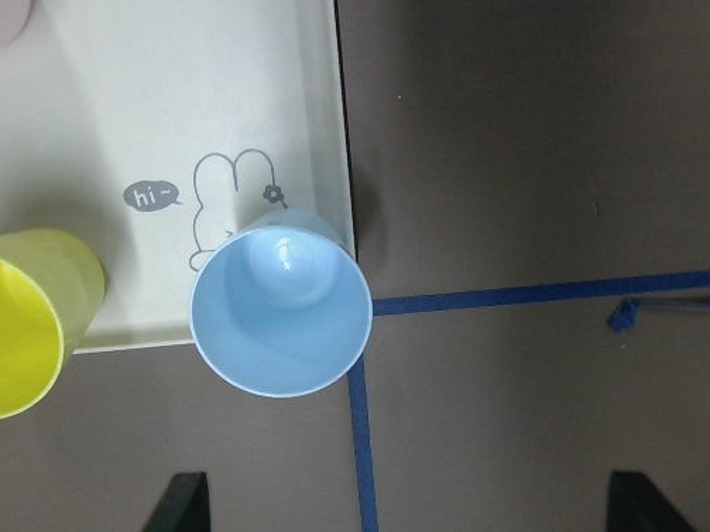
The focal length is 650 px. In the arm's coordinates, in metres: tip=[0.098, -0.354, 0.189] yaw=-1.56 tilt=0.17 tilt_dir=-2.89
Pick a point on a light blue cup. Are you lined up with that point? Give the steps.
Light blue cup: at (284, 305)
Spot straight below the gripper: (371, 260)
Error right in the image: about -0.045 m
Error up in the image: about -0.019 m
Image right, in the arm's axes = (cos(yaw), sin(yaw)) = (cos(-1.56), sin(-1.56)) = (0.011, -1.000)
Image up, in the arm's axes = (-sin(yaw), cos(yaw)) = (1.000, 0.011)
Move = error right * image right + error up * image up = -0.045 * (0.011, -1.000) + (-0.019) * (1.000, 0.011) = (-0.019, 0.045) m
Goal = tip + move = (0.098, -0.354) + (-0.019, 0.045) = (0.079, -0.309) m
Distance to move = sqrt((-0.019)^2 + 0.045^2) = 0.049 m
Lined up (within 0.02 m)? 0.049 >= 0.02, so no
